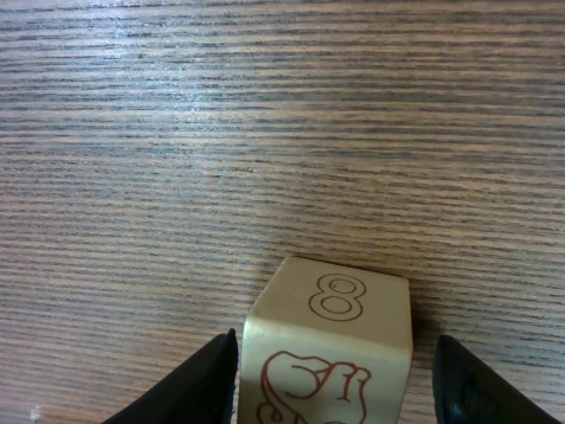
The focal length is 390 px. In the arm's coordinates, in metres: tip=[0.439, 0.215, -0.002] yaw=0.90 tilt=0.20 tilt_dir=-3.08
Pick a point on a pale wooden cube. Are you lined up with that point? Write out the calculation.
Pale wooden cube: at (327, 345)
Spot straight below the gripper: (334, 353)
Gap right in the image ~ 0.001 m
Gap up in the image ~ 0.018 m
Image right, in the arm's axes = (cos(yaw), sin(yaw)) = (cos(0.90), sin(0.90)) = (0.622, 0.783)
Image up, in the arm's axes = (-sin(yaw), cos(yaw)) = (-0.783, 0.622)
Move = gap right * image right + gap up * image up = 0.001 * (0.622, 0.783) + 0.018 * (-0.783, 0.622) = (-0.013, 0.012) m
Goal = tip + move = (0.439, 0.215) + (-0.013, 0.012) = (0.426, 0.227) m
Length of the move = sqrt((-0.013)**2 + 0.012**2) = 0.018 m
Lined up (within 0.02 m)? 0.018 < 0.02, so yes
